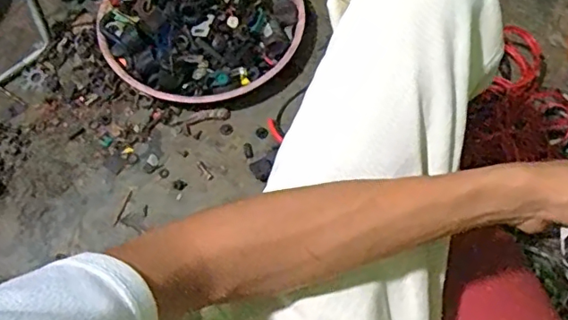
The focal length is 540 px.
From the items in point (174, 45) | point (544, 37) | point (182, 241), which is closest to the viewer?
point (182, 241)

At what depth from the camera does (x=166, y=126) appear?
0.84 m

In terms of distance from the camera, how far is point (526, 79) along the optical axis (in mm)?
844

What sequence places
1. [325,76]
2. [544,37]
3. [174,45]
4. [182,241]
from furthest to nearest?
[544,37] > [174,45] > [325,76] > [182,241]

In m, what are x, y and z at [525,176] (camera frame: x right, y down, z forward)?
(0.163, 0.010, 0.369)

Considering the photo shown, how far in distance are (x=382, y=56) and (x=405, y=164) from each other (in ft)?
0.27

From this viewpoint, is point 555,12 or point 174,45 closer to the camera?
point 174,45

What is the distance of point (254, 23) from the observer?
0.84 meters

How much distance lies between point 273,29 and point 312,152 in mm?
474

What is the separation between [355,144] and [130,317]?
0.20 metres

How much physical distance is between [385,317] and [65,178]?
561 mm

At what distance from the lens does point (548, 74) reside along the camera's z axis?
2.981 feet

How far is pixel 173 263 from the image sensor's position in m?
0.33

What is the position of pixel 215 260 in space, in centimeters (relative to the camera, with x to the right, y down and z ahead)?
(-4.3, 6.2, 34.3)

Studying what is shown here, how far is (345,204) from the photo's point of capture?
0.36 m

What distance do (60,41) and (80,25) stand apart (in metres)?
0.04

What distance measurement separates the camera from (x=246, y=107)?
33.28 inches

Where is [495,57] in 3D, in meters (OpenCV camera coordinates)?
(0.166, -0.080, 0.424)

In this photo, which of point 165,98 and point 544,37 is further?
point 544,37

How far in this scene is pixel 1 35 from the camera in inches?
36.18

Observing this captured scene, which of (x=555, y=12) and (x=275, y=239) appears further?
(x=555, y=12)

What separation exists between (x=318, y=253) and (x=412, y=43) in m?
0.16

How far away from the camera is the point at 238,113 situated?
84.5 cm
